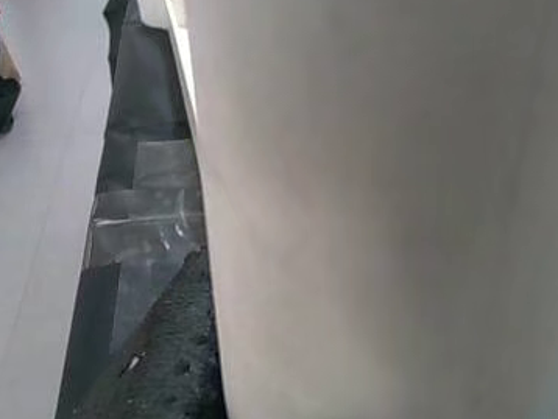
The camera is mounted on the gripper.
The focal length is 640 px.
Input: Any idea how far the leg near (446,172) is from the spot at pixel (103,354)? Round it.
Output: 0.20 metres
Input: Please report how much more distance separates the camera from the spot at pixel (113,183) than from the leg near (446,172). Round it.
Output: 0.27 metres
Input: At what distance from the camera does the spot at pixel (477,91) appear? Round it.
Output: 0.05 metres
Input: What's the spatial distance between the spot at pixel (477,91) and the spot at pixel (404,349)? Round it.
Output: 0.02 metres
Input: What is the depth value of the spot at pixel (377,211)? Round it.
Output: 0.05 metres
Input: How far does the camera sit from the spot at pixel (103,354)? Round it.
Output: 0.23 metres
Input: From the camera's point of view, is the spot at pixel (142,105) or the spot at pixel (476,229) farther away?
Output: the spot at pixel (142,105)
